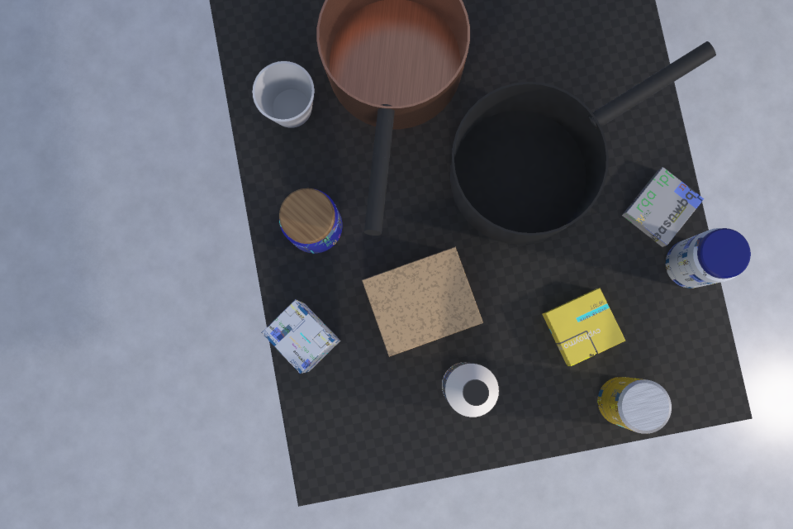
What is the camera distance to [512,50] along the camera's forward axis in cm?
121.5

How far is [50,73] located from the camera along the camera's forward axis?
7.048 feet

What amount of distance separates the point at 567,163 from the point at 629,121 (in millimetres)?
109

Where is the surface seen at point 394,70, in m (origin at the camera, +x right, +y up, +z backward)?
(-0.003, 0.277, -1.211)

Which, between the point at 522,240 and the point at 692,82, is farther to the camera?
the point at 692,82

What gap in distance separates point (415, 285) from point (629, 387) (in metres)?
0.302

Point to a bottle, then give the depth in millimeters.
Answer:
(470, 388), 976 millimeters

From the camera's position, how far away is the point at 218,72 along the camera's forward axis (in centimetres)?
214.1

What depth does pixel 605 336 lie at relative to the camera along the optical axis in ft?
3.745

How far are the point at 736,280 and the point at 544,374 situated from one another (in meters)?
1.101

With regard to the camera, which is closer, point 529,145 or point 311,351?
point 311,351

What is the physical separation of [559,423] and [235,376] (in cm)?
109.3

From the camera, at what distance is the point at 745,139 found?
2102mm

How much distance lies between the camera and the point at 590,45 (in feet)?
3.984

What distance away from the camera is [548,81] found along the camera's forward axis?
3.969 ft

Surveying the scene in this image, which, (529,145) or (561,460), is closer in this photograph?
(529,145)

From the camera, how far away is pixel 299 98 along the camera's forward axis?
1209mm

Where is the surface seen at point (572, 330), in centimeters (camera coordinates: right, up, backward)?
(23.7, -8.9, -114.3)

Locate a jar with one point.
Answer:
(311, 220)
